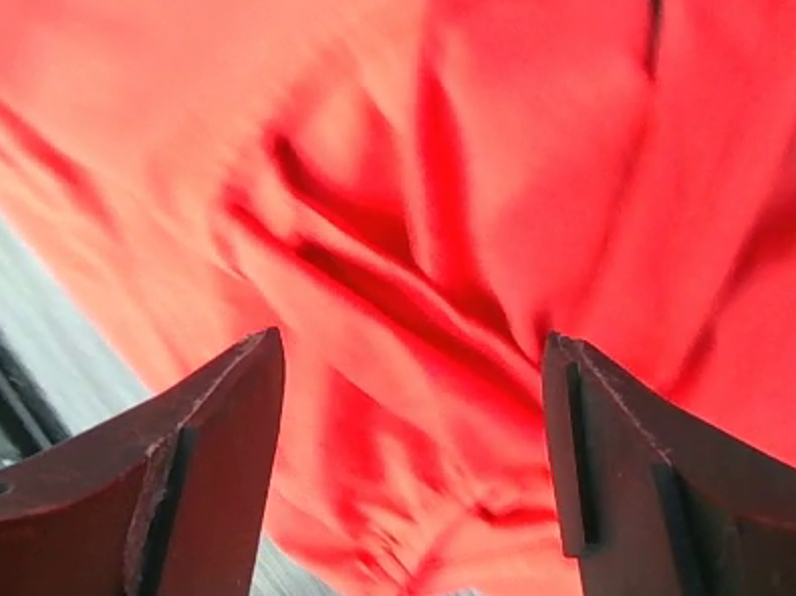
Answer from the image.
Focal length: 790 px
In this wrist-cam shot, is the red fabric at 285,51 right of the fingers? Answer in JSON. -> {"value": false}
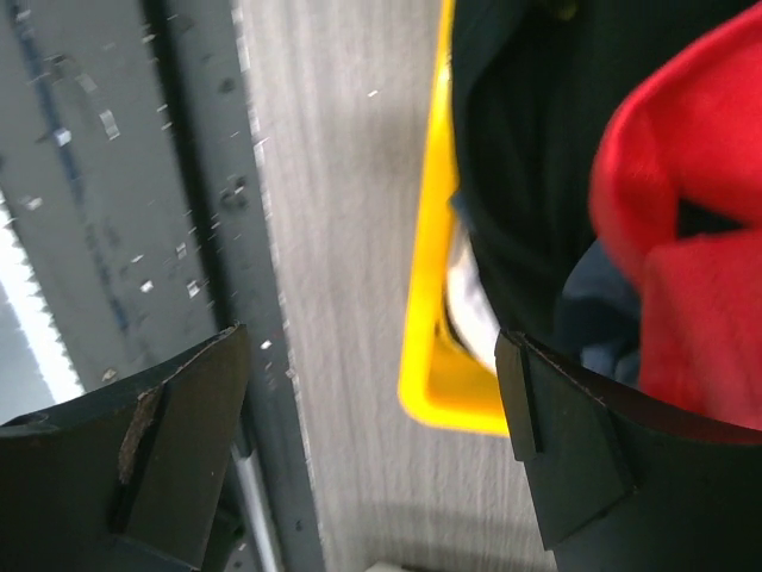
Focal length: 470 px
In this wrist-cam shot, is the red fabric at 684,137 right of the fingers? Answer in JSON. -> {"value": true}
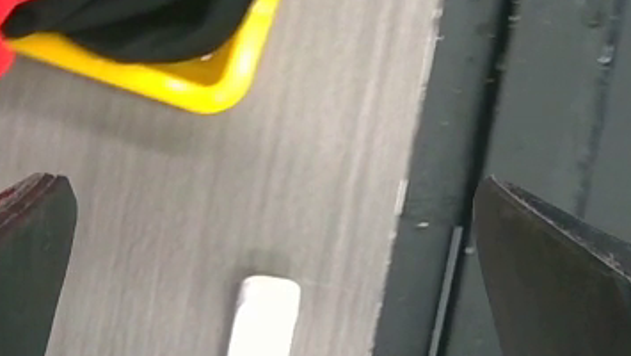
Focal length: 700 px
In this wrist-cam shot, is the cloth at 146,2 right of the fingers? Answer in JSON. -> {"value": false}
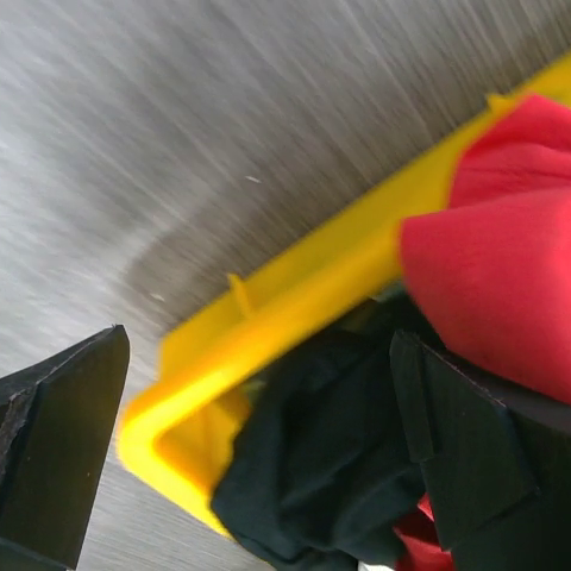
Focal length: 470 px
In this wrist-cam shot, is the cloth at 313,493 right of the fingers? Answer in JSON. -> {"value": true}
